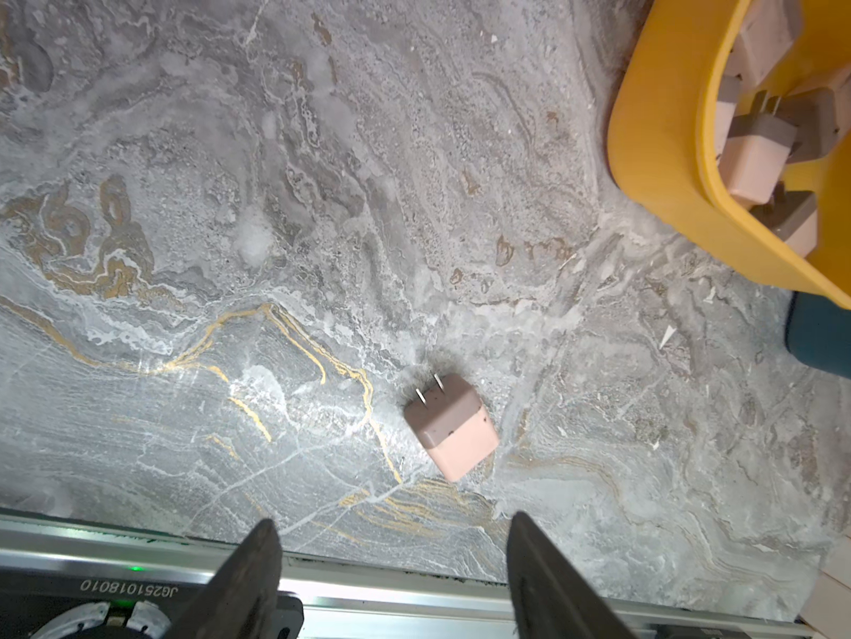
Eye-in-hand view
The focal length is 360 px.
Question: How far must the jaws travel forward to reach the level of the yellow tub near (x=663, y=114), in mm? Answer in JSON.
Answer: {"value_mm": 136}

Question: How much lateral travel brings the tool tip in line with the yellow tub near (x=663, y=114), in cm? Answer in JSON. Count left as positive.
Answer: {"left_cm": -13.1}

